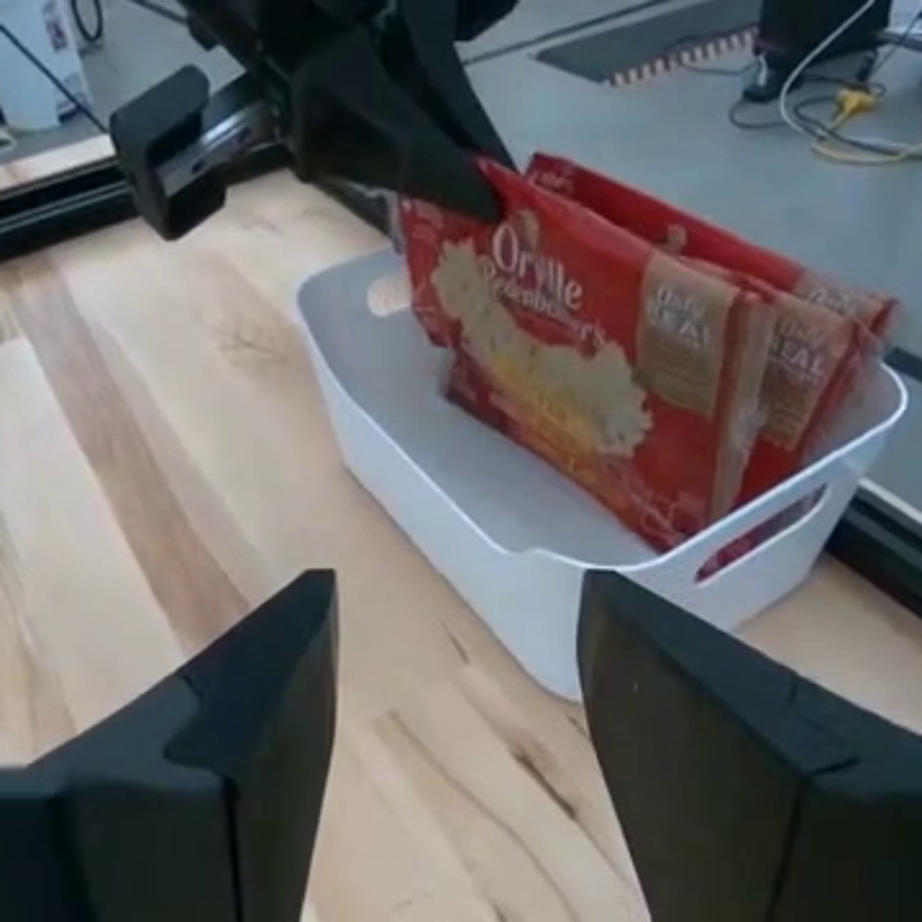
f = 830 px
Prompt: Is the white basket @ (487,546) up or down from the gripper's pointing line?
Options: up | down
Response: down

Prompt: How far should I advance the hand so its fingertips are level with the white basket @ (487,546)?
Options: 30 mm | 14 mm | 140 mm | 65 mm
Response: 140 mm

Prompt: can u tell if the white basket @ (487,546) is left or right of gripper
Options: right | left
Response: right

